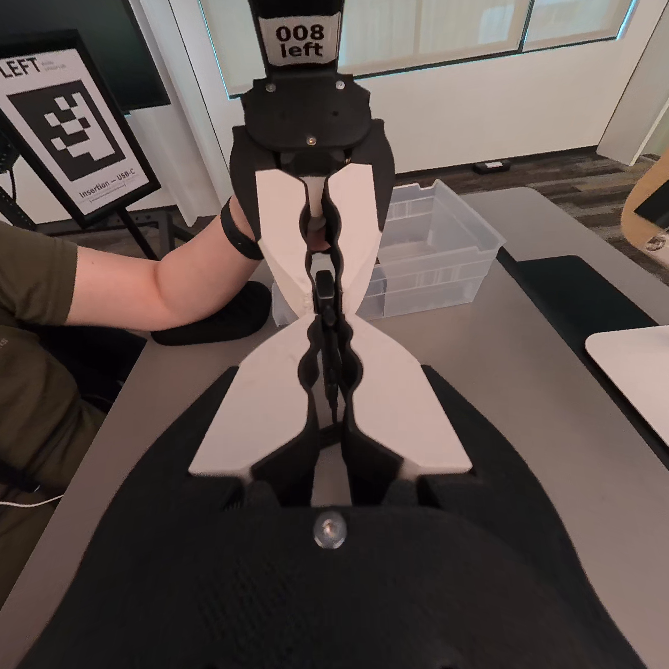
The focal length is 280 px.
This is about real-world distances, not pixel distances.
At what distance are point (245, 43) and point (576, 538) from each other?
2998 mm

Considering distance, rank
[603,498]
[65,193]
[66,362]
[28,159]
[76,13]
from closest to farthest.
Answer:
[603,498], [66,362], [28,159], [65,193], [76,13]

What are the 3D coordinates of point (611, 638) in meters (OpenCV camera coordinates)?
(0.041, 0.045, 0.042)

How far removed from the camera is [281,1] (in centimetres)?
12.5

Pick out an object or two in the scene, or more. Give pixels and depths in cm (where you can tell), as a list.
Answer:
- hub (324,291): 14.2 cm
- black USB-C cable plug (330,347)
- clear plastic bin (434,260)

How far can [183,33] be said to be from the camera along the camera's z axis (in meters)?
1.924

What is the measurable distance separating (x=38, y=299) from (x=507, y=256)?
656 millimetres

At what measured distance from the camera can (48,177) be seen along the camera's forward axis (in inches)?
23.25

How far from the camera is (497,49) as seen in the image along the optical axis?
212.3 cm

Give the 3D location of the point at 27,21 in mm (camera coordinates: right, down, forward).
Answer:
(-964, -983, 881)

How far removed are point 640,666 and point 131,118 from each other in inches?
112.78

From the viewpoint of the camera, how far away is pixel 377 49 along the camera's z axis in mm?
2092

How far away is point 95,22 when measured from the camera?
0.895 metres

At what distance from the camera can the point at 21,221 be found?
4.699ft

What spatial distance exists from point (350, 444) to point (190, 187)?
9.590ft

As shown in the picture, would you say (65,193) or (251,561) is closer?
(251,561)

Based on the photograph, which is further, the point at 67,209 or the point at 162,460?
the point at 67,209

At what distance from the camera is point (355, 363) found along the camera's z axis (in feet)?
0.321
